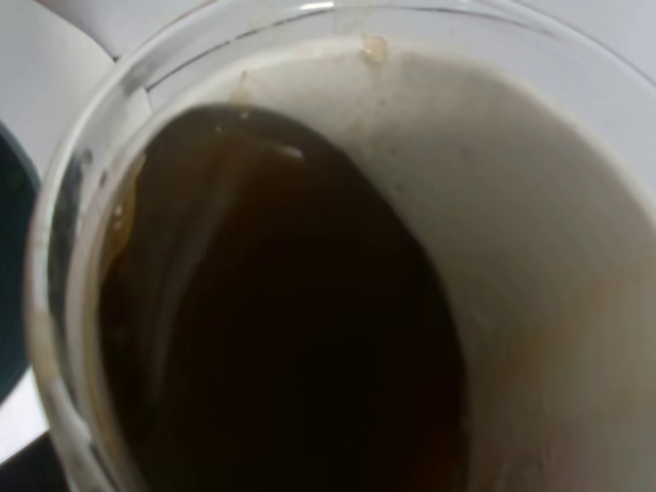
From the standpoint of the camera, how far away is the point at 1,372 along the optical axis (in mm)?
120

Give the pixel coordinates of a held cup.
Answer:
(338, 278)
